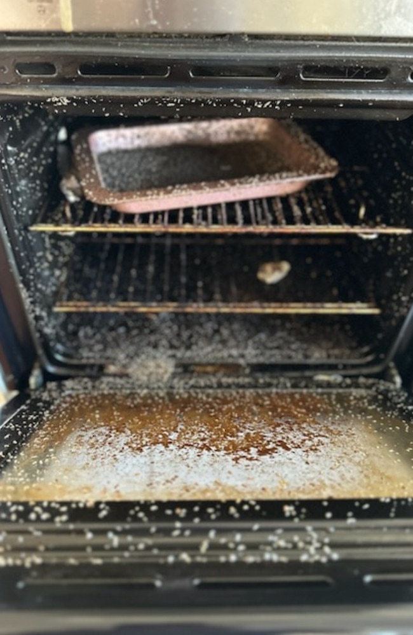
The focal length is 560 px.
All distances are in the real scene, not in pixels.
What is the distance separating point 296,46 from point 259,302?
654 millimetres

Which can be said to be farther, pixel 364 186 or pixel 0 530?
pixel 364 186

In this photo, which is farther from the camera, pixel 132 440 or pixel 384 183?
pixel 384 183

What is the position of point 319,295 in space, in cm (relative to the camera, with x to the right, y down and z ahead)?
(26, -5, 131)

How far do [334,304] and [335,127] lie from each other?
454 millimetres

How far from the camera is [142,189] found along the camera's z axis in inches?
44.1

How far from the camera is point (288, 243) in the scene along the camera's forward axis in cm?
146

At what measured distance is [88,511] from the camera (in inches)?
27.5

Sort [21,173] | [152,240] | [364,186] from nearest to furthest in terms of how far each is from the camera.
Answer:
[21,173] → [364,186] → [152,240]

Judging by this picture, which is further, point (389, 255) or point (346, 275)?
point (346, 275)

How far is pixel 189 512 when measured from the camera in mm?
700

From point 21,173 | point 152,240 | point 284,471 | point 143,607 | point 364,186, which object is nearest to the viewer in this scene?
point 143,607

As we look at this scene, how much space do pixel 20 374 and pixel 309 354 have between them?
23.6 inches

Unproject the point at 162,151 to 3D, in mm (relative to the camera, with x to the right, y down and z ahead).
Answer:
(-97, -371, 1248)

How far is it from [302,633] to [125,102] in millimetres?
691

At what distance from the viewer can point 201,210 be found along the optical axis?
112 cm

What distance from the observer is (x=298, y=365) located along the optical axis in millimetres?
1162

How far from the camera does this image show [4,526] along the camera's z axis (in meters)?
0.68

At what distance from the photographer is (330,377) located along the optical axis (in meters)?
1.13

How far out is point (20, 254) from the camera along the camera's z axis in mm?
946

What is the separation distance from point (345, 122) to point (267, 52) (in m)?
0.65

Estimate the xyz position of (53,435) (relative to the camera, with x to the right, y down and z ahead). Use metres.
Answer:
(-0.23, 0.18, 0.85)

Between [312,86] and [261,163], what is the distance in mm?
435
